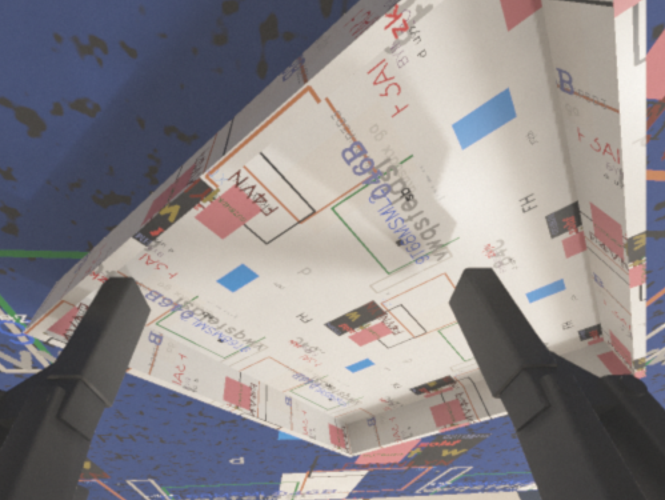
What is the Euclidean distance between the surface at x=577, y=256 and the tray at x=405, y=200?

About 7.9 centimetres

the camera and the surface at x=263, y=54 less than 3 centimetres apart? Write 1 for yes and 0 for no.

0

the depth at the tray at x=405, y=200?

About 10.3 centimetres

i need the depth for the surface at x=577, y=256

About 13.3 centimetres

